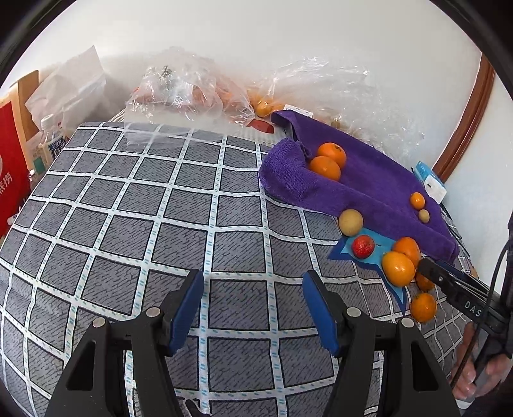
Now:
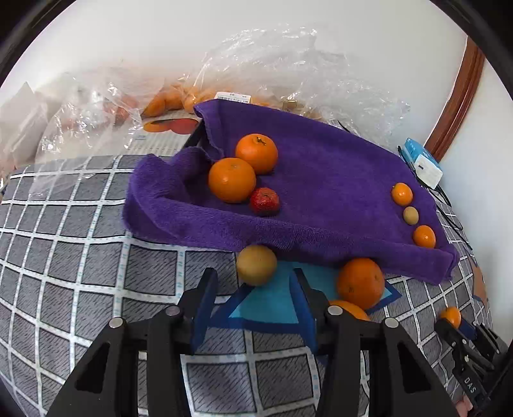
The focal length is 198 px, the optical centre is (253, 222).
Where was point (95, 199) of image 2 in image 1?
[212, 162]
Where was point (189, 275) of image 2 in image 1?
[310, 225]
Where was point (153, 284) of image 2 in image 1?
[286, 229]
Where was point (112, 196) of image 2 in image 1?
[230, 163]
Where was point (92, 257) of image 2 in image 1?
[226, 205]
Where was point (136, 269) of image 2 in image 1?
[272, 217]
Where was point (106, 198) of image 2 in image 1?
[224, 164]
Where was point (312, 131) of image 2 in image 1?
[357, 147]
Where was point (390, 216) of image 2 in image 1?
[411, 213]
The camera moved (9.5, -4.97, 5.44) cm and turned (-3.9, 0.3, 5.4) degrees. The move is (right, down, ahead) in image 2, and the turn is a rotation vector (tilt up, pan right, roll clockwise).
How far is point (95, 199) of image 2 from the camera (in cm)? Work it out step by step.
Match in image 1: (212, 162)
Lens distortion: too large to triangulate
Depth ≈ 13.8 cm
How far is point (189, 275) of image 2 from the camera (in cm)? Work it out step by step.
Match in image 1: (310, 225)
Lens distortion: small
Corrected for the turn = (310, 225) rotated by (3.9, -0.3, -5.4) degrees = (308, 206)
Disparity in x = 308 − 189 = 119 px
Pixels from centre = 308 − 253 = 55 px
Depth = (focal length × move right − pixels from centre × move ahead) ÷ disparity = (198 × 9.5 − 55 × 5.44) ÷ 119 = (1881 − 299.2) ÷ 119 = 1581.8 ÷ 119 = 13.3 cm
